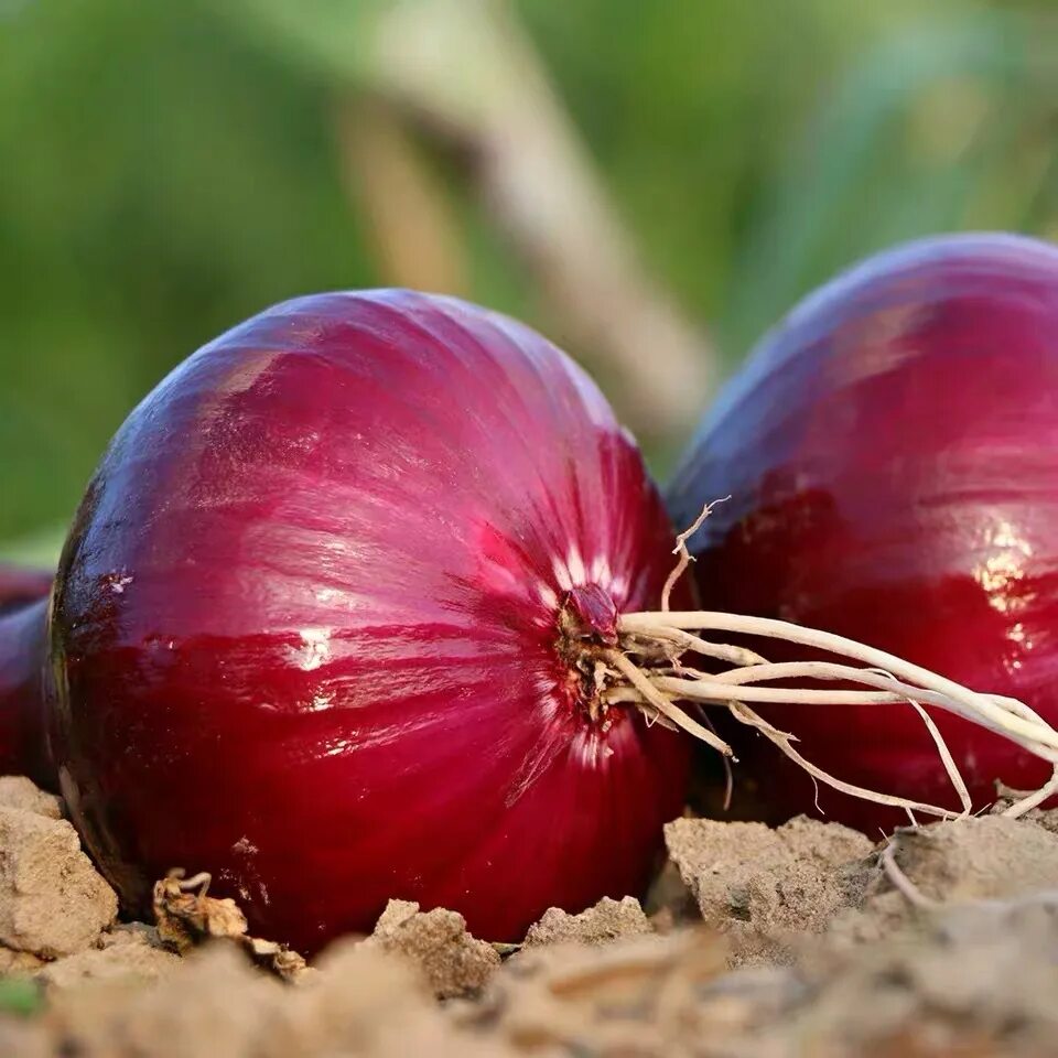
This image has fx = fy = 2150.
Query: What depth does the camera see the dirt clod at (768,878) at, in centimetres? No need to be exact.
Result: ~24 centimetres
